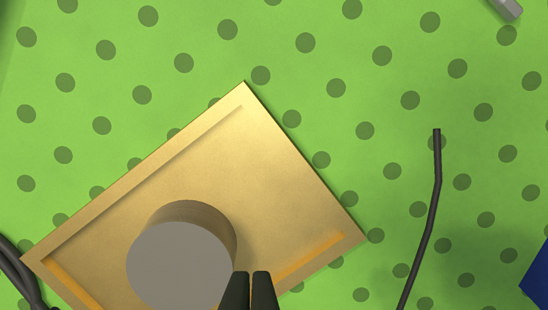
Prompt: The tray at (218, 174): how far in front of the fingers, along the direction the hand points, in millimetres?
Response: 131mm

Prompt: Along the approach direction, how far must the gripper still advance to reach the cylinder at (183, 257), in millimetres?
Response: 103mm

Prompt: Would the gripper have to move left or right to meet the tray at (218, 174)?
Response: Left

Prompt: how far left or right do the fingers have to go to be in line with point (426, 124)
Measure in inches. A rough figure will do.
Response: Right 3in

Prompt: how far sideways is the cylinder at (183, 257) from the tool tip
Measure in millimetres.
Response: Left 37mm

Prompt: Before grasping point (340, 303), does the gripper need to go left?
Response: No

